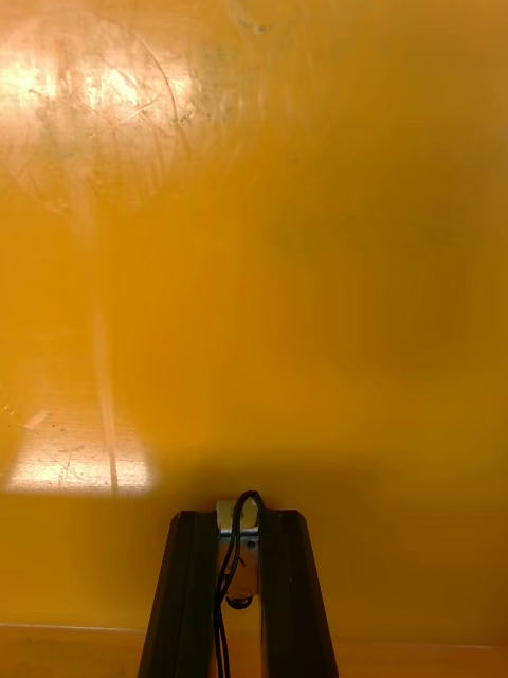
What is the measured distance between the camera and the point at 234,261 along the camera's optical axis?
0.256ft

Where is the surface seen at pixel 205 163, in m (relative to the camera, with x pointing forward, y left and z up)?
(0.072, 0.007, 0.028)

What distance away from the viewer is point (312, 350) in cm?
8.5

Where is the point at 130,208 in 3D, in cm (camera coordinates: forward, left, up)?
(7.5, 2.0, 2.2)

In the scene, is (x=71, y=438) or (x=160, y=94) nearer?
(x=160, y=94)

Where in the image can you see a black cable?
(223, 594)

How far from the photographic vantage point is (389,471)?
96 mm

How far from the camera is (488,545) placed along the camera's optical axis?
0.105 m

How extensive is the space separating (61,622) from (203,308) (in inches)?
4.19

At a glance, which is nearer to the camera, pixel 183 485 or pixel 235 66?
pixel 235 66

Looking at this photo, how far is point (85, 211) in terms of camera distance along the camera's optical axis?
0.246ft

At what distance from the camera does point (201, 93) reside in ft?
0.222

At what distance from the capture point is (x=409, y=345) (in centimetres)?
8.4

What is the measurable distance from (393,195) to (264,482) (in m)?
0.068

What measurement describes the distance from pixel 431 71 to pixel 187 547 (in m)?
0.098

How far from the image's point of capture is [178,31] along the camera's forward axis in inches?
2.53

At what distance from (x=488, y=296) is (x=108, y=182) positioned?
0.243 feet

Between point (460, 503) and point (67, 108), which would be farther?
point (460, 503)
